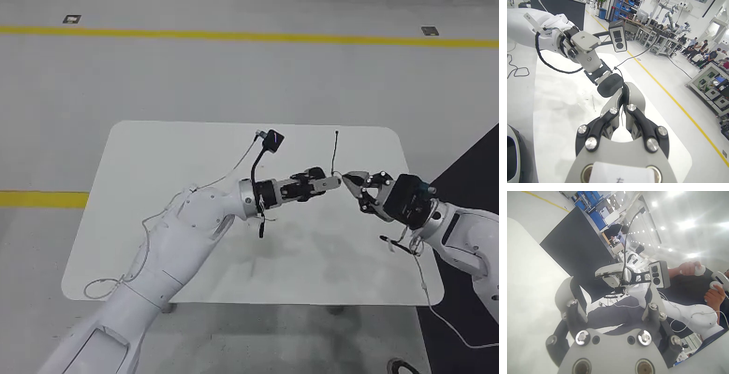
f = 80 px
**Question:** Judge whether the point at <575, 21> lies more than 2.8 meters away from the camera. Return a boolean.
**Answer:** false

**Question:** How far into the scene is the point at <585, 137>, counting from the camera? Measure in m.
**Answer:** 0.06 meters

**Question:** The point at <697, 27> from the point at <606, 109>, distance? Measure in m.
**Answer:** 6.41 meters

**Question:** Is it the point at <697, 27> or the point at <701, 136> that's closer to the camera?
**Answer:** the point at <701, 136>

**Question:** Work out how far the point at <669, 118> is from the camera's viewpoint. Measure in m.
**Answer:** 1.50 meters

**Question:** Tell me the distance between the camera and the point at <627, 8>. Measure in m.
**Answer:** 3.99 meters

